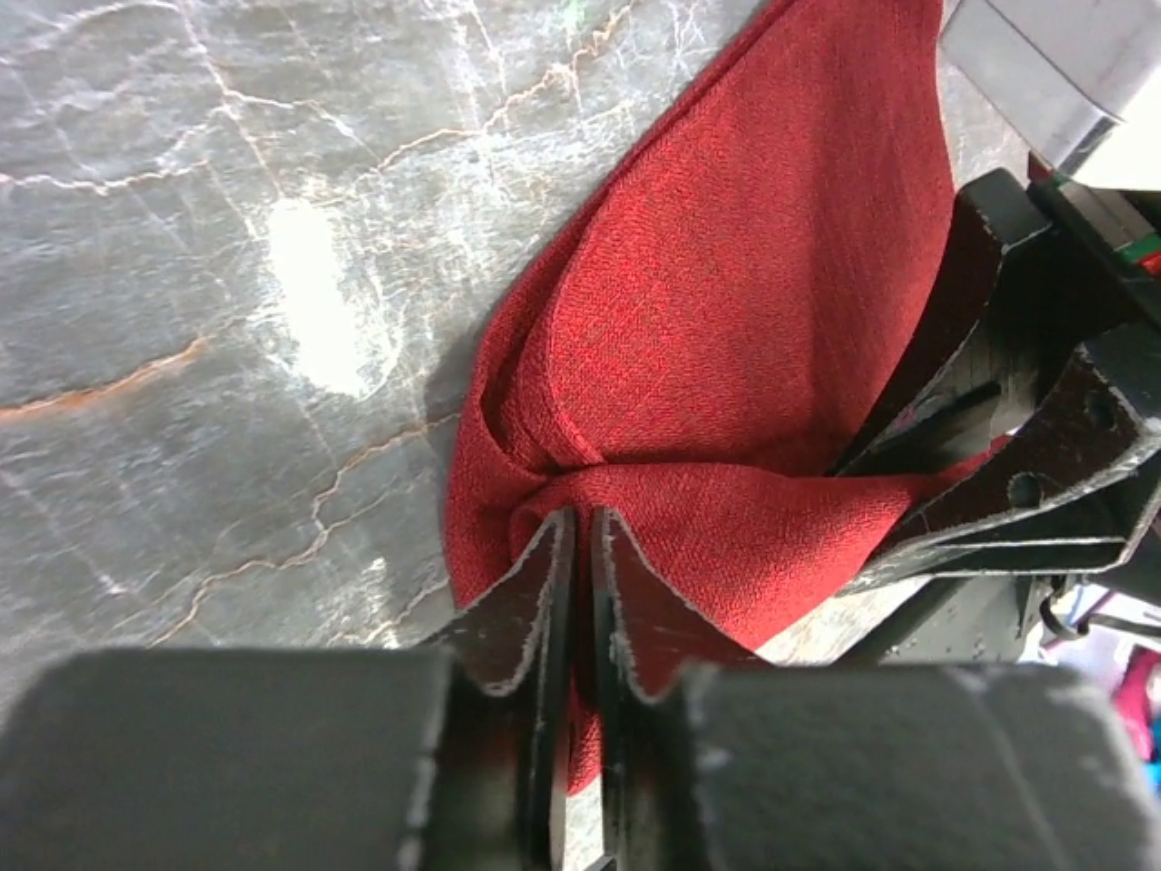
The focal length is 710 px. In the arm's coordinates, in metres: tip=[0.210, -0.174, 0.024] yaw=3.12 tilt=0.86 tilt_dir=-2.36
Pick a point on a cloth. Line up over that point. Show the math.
Cloth: at (692, 352)
Spot straight below the gripper: (551, 510)
Gap right in the image ≈ 0.049 m
Gap up in the image ≈ 0.028 m
Image right, in the arm's axes = (cos(yaw), sin(yaw)) = (cos(3.12), sin(3.12)) = (-1.000, 0.022)
Image up, in the arm's axes = (-sin(yaw), cos(yaw)) = (-0.022, -1.000)
Move = gap right × image right + gap up × image up = 0.049 × (-1.000, 0.022) + 0.028 × (-0.022, -1.000) = (-0.050, -0.027) m
Goal = tip + move = (0.210, -0.174) + (-0.050, -0.027) = (0.160, -0.201) m
Distance to move = √((-0.050)² + (-0.027)²) = 0.057 m
Lined up before moving (within 0.02 m)? 0.057 ≥ 0.02, so no
